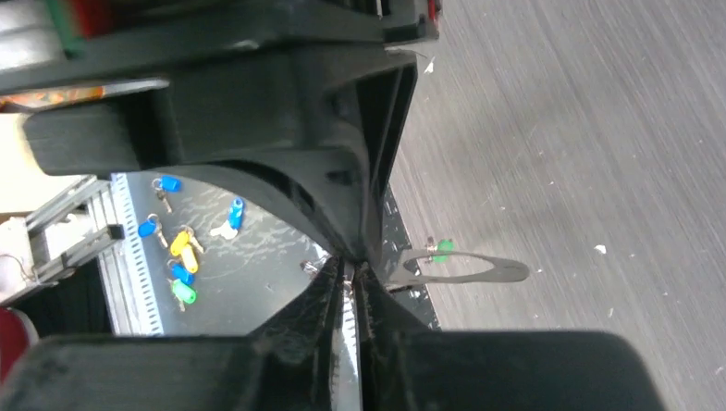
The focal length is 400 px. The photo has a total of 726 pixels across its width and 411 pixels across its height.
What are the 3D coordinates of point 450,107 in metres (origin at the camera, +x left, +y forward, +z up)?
(-0.105, 0.481, 0.116)

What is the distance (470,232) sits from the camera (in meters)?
0.47

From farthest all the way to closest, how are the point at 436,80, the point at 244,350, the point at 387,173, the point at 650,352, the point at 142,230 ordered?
the point at 142,230 > the point at 436,80 > the point at 650,352 > the point at 387,173 > the point at 244,350

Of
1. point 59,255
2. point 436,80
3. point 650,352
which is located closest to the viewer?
point 650,352

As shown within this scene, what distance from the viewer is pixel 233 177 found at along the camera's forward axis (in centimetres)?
9.1

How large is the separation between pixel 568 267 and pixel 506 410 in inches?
17.55

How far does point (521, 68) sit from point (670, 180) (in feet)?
0.61

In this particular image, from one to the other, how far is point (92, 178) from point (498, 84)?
710 millimetres

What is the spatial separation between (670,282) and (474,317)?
0.19 m

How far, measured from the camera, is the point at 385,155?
0.482 ft

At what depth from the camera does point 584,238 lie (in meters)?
0.42

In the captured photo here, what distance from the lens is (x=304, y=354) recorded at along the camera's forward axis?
0.202 ft

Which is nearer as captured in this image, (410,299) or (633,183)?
(633,183)

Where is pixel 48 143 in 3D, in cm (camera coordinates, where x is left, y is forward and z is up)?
(4.9, 6.1, 1.0)

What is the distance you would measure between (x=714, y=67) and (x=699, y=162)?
0.292 feet

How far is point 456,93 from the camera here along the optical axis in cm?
47.9

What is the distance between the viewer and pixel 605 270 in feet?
1.34

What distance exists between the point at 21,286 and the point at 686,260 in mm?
1070

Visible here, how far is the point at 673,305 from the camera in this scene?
0.38 metres

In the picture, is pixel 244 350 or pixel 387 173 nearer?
pixel 244 350

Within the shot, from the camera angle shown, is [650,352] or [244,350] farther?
[650,352]

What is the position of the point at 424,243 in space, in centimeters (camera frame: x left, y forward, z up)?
(-7.4, 48.9, -4.7)

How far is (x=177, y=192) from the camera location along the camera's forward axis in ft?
2.17
